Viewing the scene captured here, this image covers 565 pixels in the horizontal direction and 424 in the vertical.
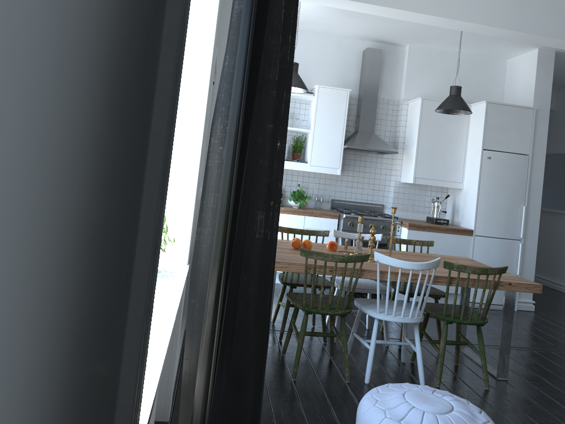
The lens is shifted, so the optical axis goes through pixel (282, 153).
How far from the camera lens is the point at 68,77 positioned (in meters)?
0.34

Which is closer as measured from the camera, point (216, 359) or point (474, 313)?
point (216, 359)

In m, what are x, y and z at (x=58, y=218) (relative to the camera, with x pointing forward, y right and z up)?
(0.35, -0.16, -0.05)

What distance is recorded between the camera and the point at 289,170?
613 cm

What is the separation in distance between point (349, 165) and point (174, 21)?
5.58 meters

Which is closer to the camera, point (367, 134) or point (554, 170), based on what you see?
point (367, 134)

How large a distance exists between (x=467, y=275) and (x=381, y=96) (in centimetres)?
349

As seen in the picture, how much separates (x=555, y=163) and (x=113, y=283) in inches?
327

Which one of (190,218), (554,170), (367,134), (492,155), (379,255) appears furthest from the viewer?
(554,170)

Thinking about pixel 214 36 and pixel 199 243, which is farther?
pixel 214 36

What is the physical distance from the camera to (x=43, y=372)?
360 millimetres

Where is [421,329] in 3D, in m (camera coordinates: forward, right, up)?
(3.55, 1.02, -1.29)

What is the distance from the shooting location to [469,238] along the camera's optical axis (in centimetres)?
555

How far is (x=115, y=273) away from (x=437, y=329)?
3.88m

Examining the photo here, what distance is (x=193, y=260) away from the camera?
3.66 ft

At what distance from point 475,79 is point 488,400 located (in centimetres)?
432

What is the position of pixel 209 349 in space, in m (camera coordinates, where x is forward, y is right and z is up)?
(0.75, -0.11, -0.30)

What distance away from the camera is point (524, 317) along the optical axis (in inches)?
211

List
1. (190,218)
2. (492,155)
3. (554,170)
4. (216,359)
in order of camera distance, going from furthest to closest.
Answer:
1. (554,170)
2. (492,155)
3. (190,218)
4. (216,359)

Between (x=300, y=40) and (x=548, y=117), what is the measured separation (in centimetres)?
313

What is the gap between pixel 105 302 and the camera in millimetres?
564

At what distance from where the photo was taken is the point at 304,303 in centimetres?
312

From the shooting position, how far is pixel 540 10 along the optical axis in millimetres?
4188
